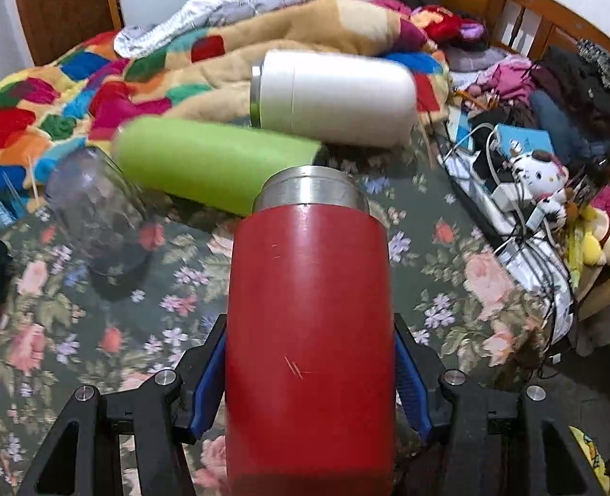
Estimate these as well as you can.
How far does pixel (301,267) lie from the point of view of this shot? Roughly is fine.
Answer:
0.08m
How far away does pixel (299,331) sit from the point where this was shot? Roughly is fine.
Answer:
0.08m
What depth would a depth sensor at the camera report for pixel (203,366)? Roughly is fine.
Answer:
0.08m
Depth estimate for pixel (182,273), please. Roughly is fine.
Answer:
0.20m
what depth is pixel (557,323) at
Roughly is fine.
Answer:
0.33m
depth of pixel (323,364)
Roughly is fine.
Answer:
0.07m
